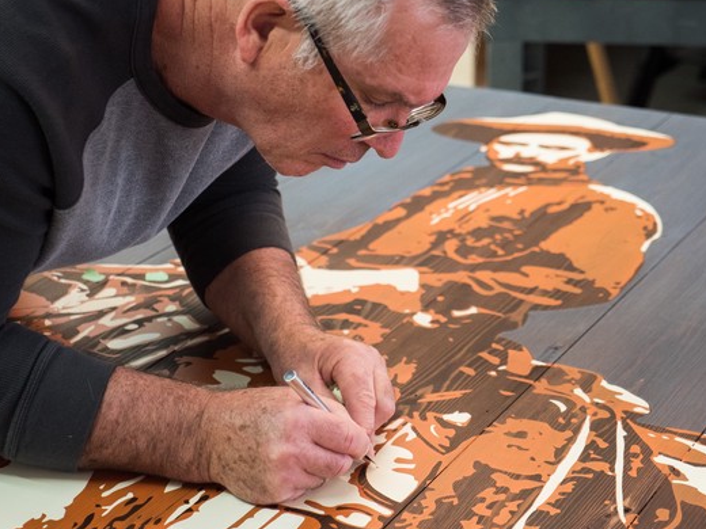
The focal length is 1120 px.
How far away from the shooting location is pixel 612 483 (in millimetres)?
1243

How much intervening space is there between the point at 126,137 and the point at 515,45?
202cm

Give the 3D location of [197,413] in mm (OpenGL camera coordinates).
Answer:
(-175, -168, -1262)

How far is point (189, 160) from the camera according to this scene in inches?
57.6

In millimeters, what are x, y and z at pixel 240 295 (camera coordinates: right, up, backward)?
(-155, -42, -1545)

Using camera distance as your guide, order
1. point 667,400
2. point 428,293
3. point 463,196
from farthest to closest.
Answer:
point 463,196, point 428,293, point 667,400

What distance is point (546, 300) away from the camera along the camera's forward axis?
64.1 inches

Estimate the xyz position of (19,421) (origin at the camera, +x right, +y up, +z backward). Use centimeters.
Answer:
(-37, -17, -122)

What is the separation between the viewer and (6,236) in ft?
3.87

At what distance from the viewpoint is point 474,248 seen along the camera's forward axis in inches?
69.7

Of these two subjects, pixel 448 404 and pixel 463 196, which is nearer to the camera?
pixel 448 404

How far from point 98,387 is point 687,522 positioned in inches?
25.7

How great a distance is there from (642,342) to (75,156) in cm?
78

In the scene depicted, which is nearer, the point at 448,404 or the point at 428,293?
the point at 448,404

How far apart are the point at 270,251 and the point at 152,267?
0.26m

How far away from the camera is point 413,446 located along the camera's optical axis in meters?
1.32

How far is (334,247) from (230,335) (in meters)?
0.29

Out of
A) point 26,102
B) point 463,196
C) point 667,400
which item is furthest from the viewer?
point 463,196

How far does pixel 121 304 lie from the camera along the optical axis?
5.39 feet

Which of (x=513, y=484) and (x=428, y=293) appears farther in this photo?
(x=428, y=293)

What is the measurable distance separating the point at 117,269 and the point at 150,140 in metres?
0.42

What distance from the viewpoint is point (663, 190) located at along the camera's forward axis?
6.38ft

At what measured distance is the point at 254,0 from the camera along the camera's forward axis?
117 centimetres
